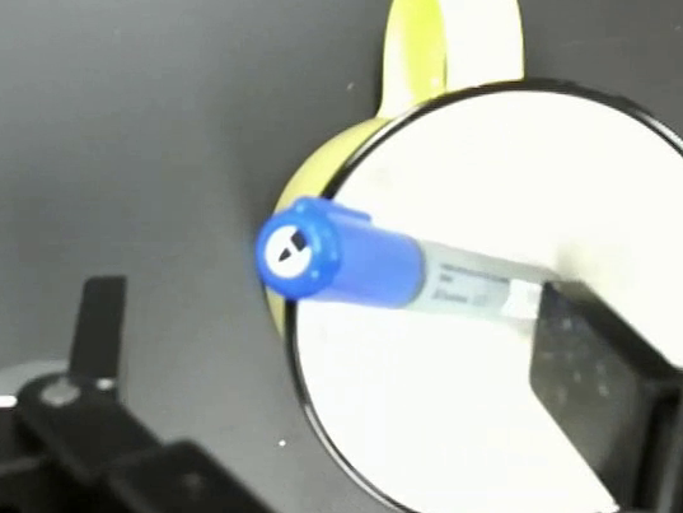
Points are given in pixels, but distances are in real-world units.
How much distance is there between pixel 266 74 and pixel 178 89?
0.026 meters

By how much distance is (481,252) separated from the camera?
0.200 meters

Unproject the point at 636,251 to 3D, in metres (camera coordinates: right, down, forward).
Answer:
(0.059, -0.001, 0.207)

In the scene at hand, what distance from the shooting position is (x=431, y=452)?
0.204m

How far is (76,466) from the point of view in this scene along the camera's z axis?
101 millimetres

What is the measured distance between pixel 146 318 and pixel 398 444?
0.103 meters

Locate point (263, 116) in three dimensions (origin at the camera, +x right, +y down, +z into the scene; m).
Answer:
(-0.023, -0.041, 0.275)

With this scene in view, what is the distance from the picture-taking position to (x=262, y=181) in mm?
278

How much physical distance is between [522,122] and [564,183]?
15mm

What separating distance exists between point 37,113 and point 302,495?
0.463ft

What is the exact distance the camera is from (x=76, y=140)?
0.871 feet

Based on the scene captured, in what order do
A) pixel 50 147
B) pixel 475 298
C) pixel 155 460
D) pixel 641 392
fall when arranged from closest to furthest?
1. pixel 155 460
2. pixel 641 392
3. pixel 475 298
4. pixel 50 147

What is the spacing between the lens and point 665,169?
20.7 centimetres

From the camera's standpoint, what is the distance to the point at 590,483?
21.0cm

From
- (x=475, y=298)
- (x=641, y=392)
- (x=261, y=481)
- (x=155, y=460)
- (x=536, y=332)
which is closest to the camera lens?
(x=155, y=460)

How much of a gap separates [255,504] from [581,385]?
7.7 cm

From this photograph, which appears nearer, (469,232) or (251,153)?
(469,232)

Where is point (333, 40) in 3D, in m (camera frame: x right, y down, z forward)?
(-0.003, -0.064, 0.277)

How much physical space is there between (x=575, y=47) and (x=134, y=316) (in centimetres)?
15.3

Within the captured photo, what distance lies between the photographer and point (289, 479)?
0.291 metres

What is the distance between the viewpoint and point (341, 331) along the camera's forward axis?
0.197 m

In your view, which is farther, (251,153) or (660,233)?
(251,153)

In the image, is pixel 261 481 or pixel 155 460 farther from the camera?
pixel 261 481
